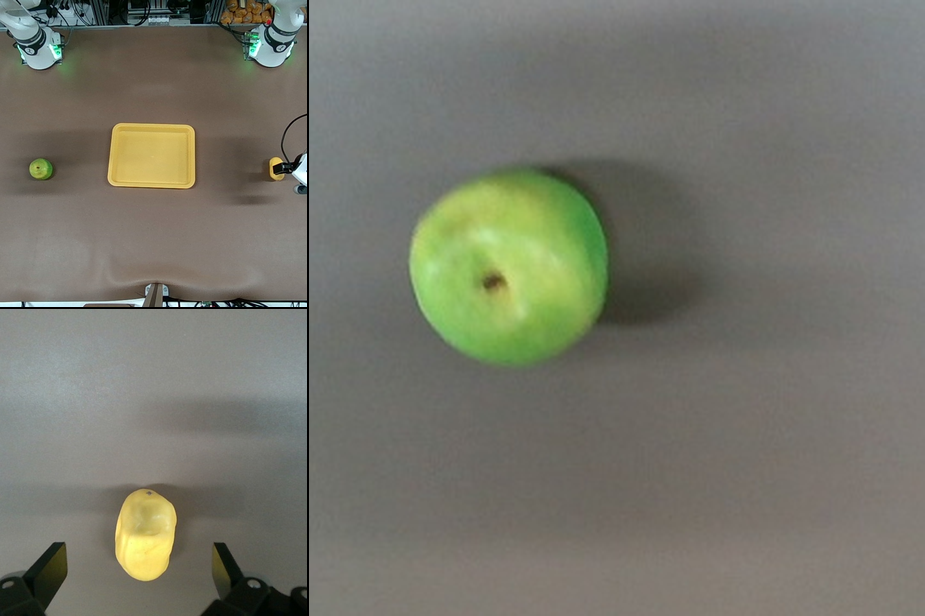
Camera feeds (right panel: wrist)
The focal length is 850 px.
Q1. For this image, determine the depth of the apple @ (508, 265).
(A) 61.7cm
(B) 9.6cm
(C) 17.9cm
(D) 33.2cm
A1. D

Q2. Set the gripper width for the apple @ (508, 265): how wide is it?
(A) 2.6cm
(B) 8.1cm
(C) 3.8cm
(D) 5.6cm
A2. B

